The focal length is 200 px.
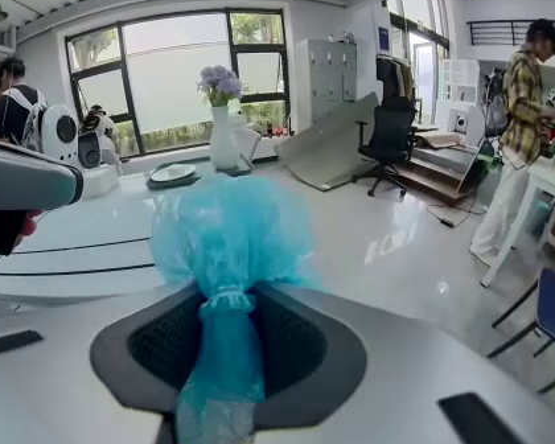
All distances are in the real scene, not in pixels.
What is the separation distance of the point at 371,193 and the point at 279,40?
2850mm

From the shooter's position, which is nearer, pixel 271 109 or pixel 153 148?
pixel 153 148

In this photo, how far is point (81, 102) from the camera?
1.760 metres

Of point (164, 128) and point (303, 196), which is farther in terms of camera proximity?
point (164, 128)

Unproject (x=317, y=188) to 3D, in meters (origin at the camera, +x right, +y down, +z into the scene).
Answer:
(0.471, -0.379, 2.314)

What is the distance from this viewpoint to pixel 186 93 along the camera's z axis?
2.449m

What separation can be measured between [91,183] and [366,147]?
2.475 m

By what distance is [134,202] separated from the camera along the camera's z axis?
0.446 metres

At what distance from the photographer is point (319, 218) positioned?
1.845 metres

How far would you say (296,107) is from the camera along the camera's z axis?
2955 mm

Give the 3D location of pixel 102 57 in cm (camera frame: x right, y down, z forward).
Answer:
(-250.9, -239.2, 158.7)

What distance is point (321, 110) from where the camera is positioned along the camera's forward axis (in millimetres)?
2729

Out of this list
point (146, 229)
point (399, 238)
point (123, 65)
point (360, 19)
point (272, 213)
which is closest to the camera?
point (272, 213)

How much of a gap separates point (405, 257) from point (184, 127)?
3.251 metres

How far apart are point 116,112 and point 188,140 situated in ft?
4.148

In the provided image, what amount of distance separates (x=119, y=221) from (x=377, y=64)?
14.197 feet

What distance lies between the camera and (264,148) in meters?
3.084

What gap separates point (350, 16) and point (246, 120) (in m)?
2.875

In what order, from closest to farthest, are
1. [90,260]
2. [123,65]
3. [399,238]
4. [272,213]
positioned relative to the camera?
[272,213] → [90,260] → [399,238] → [123,65]

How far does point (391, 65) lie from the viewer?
2.796 m

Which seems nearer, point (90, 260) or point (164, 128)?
point (90, 260)

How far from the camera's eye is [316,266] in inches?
54.02

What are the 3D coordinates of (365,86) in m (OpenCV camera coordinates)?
(1.548, -2.122, 2.788)
